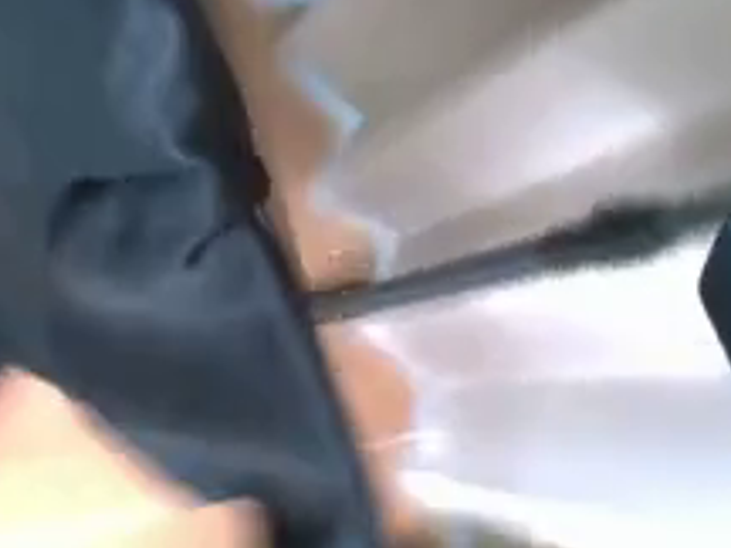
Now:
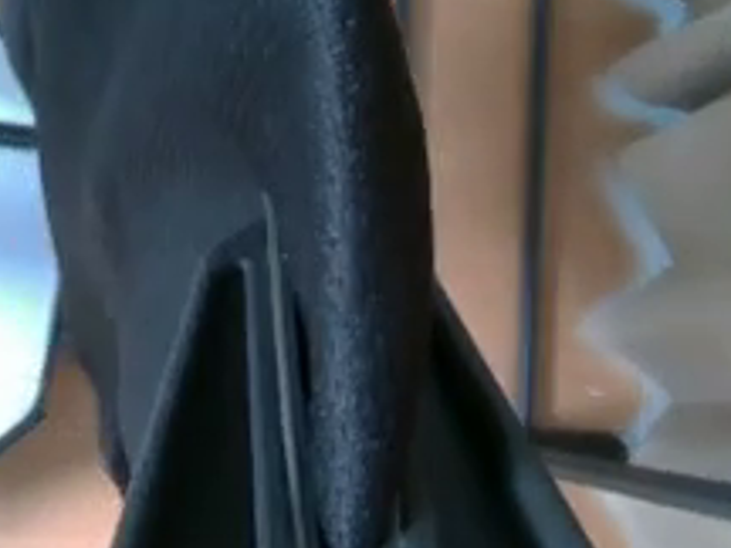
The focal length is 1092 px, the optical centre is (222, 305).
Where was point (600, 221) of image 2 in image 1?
[291, 100]
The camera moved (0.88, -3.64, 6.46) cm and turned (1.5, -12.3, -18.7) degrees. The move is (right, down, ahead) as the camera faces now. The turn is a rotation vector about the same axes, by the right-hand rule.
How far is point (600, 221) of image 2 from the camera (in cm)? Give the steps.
Same point in image 1: (291, 100)
Lens distortion: small
Without the rotation = (291, 100) rotated by (-1.5, 12.3, 18.7) degrees = (590, 194)
Parallax in y = 194 - 221 = -27 px
Pixels from centre = 194 - 305 = -111 px
Depth = (focal length * move down - pixels from centre * move ahead) / parallax = (1092 * (-3.64) - (-111) * 6.46) / (-27) = (-3974.88 - (-717.06)) / (-27) = -3257.82 / (-27) = 120.7 cm
